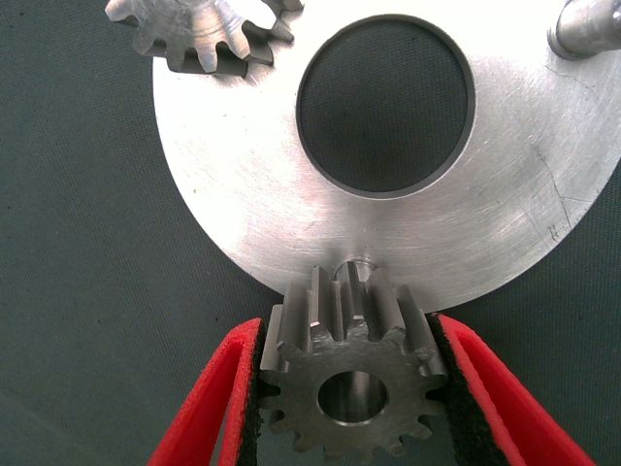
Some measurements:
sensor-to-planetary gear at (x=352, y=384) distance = 3.4 inches
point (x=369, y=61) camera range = 4.2 inches
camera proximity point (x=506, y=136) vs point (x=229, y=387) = point (x=229, y=387)
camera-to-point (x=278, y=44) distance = 4.1 inches
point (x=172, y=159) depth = 4.7 inches
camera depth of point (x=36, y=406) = 6.9 inches
